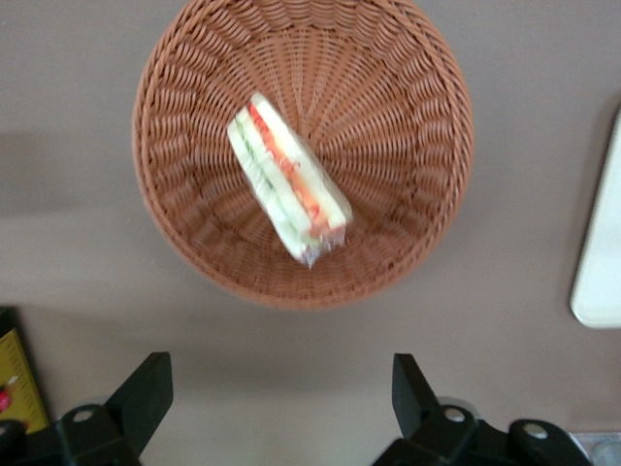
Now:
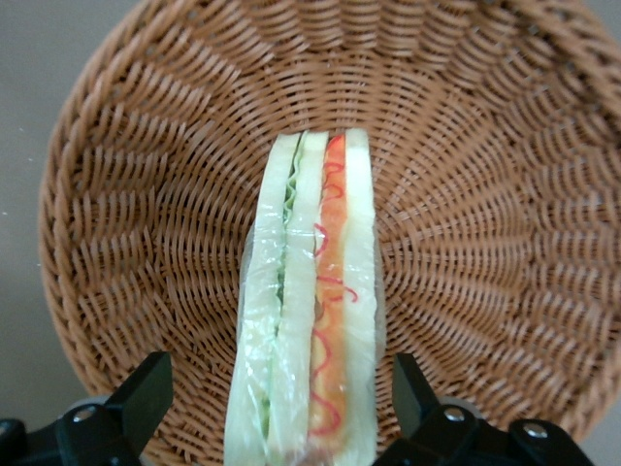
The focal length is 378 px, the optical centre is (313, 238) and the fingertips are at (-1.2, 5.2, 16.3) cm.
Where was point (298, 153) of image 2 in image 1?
[239, 127]
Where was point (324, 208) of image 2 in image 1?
[265, 140]
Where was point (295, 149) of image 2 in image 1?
[237, 126]
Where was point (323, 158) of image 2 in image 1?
[251, 119]
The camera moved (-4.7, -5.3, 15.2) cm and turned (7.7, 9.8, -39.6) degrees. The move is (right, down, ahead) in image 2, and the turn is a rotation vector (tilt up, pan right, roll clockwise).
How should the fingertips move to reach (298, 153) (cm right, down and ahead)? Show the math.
Match in image 1: (239, 127)
Lens distortion: small
Corrected for the turn = (239, 127) rotated by (-7.7, -9.8, 39.6) degrees = (250, 132)
Disparity in x = 250 - 298 = -48 px
Pixels from centre = 250 - 313 = -63 px
Depth = (focal length * move right - pixels from centre * move ahead) / disparity = (378 * (-4.7) - (-63) * 15.2) / (-48) = (-1776.6 - (-957.6)) / (-48) = -819 / (-48) = 17.1 cm
Right of the camera = (x - centre x) * depth / focal length = (298 - 313) * 17.1 / 378 = -0.7 cm
Down from the camera = (y - centre y) * depth / focal length = (153 - 238) * 17.1 / 378 = -3.8 cm
Offset = (right, down, depth) - fingertips = (-0.7, -3.8, 17.1) - (-1.2, 5.2, 16.3) = (0.5, -9.0, 0.8) cm
Between the fingers? no
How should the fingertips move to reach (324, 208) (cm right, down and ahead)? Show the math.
Match in image 1: (265, 140)
Lens distortion: small
Corrected for the turn = (265, 140) rotated by (-7.7, -9.8, 39.6) degrees = (262, 158)
Disparity in x = 262 - 324 = -62 px
Pixels from centre = 262 - 313 = -51 px
Depth = (focal length * move right - pixels from centre * move ahead) / disparity = (378 * (-4.7) - (-51) * 15.2) / (-62) = (-1776.6 - (-775.2)) / (-62) = -1001.4 / (-62) = 16.2 cm
Right of the camera = (x - centre x) * depth / focal length = (324 - 313) * 16.2 / 378 = 0.5 cm
Down from the camera = (y - centre y) * depth / focal length = (208 - 238) * 16.2 / 378 = -1.3 cm
Offset = (right, down, depth) - fingertips = (0.5, -1.3, 16.2) - (-1.2, 5.2, 16.3) = (1.7, -6.5, -0.1) cm
Between the fingers? no
